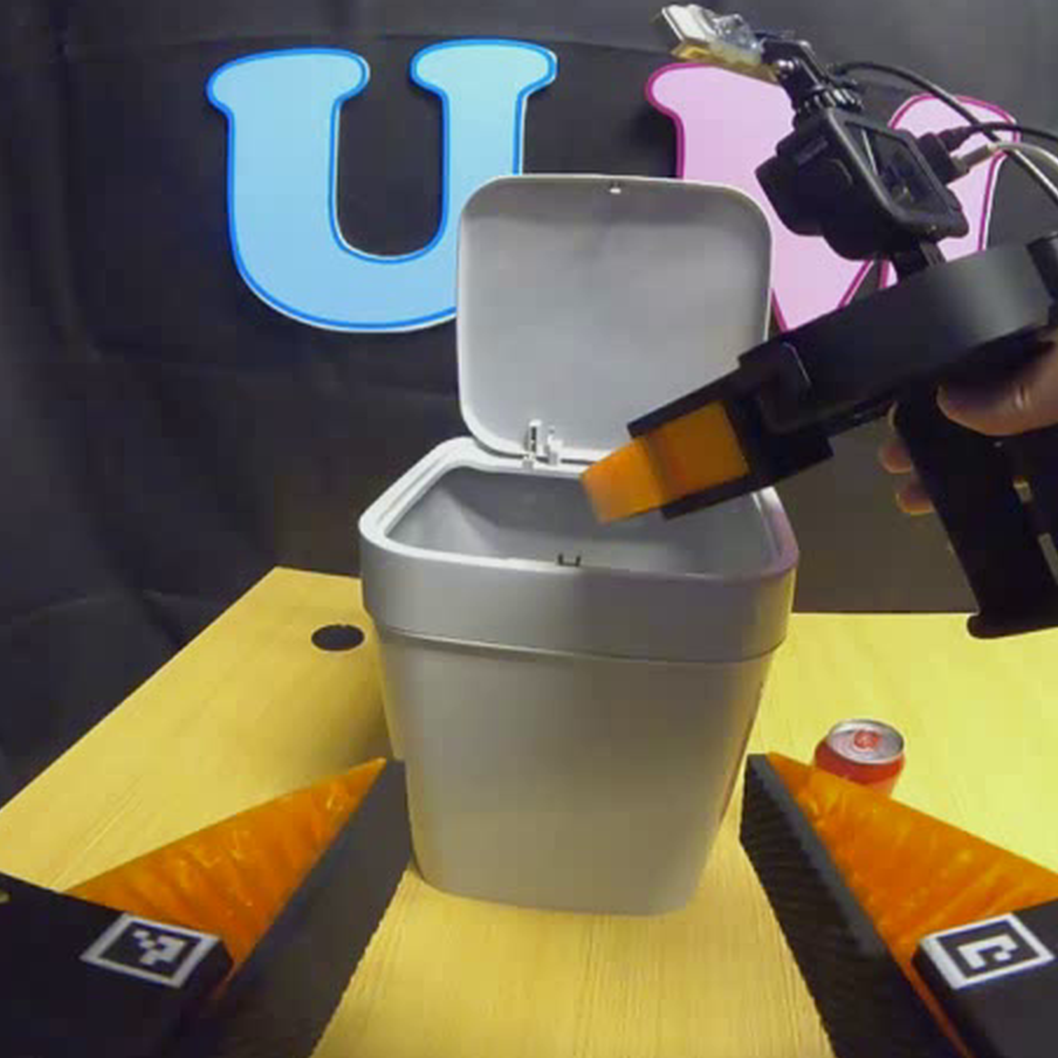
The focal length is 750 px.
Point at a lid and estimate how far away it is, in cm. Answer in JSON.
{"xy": [609, 263], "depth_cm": 45.5}
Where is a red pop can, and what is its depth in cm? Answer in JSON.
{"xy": [860, 754], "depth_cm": 42.5}
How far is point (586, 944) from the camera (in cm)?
36.7
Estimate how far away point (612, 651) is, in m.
0.32
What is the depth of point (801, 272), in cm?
65.0
